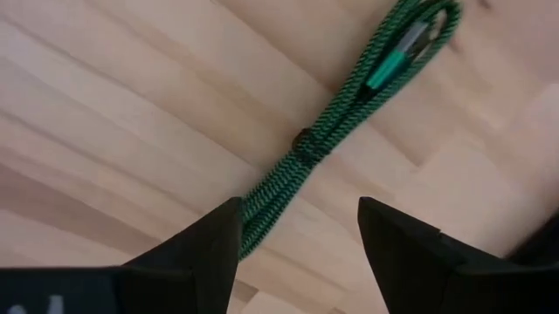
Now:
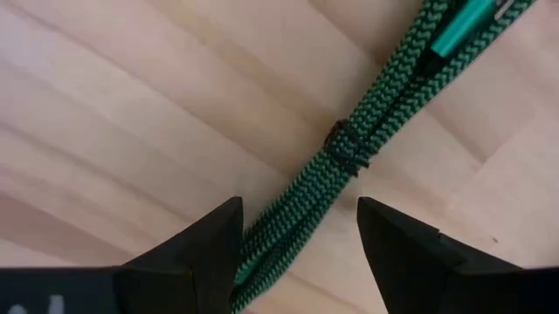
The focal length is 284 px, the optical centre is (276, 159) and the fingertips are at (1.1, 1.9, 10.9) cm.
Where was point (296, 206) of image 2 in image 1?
[268, 191]
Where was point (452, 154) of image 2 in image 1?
[391, 158]
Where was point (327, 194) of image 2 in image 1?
[291, 181]
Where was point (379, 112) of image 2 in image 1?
[331, 124]
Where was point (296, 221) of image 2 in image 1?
[265, 204]
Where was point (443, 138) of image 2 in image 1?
[383, 144]
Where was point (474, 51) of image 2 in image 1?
[398, 85]
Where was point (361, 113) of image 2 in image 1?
[319, 124]
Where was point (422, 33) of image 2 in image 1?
[361, 72]
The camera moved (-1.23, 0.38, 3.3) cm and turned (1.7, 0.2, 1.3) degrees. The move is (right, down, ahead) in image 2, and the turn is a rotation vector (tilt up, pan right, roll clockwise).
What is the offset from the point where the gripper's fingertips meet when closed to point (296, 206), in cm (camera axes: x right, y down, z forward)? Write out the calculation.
In image 1: (268, 191)
Lens distortion: small
Corrected for the turn = (268, 191) rotated by (-1.7, -0.2, -1.3) degrees = (268, 200)
Parallax in x = 268 - 296 = -28 px
Pixels from centre = 268 - 276 = -8 px
Depth = (focal length * move right - pixels from centre * move ahead) / parallax = (284 * (-1.23) - (-8) * 3.3) / (-28) = (-349.32 - (-26.4)) / (-28) = -322.92 / (-28) = 11.5 cm
Right of the camera = (x - centre x) * depth / focal length = (296 - 276) * 11.5 / 284 = 0.8 cm
Down from the camera = (y - centre y) * depth / focal length = (206 - 159) * 11.5 / 284 = 1.9 cm
From the fingertips = (right, down, depth) - fingertips = (0.8, 1.9, 11.5) - (1.1, 1.9, 10.9) = (-0.3, 0.0, 0.6) cm
Is that point where the fingertips would close? maybe
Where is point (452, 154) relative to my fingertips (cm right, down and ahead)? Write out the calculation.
In image 1: (391, 158)
Lens distortion: small
Corrected for the turn = (391, 158) rotated by (-1.7, -0.2, -1.3) degrees = (390, 164)
Parallax in x = 390 - 452 = -62 px
Pixels from centre = 390 - 276 = 114 px
Depth = (focal length * move right - pixels from centre * move ahead) / parallax = (284 * (-1.23) - 114 * 3.3) / (-62) = (-349.32 - 376.2) / (-62) = -725.52 / (-62) = 11.7 cm
Right of the camera = (x - centre x) * depth / focal length = (452 - 276) * 11.7 / 284 = 7.3 cm
Down from the camera = (y - centre y) * depth / focal length = (154 - 159) * 11.7 / 284 = -0.2 cm
From the fingertips = (right, down, depth) - fingertips = (7.3, -0.2, 11.7) - (1.1, 1.9, 10.9) = (6.2, -2.1, 0.8) cm
Is that point where the fingertips would close? no
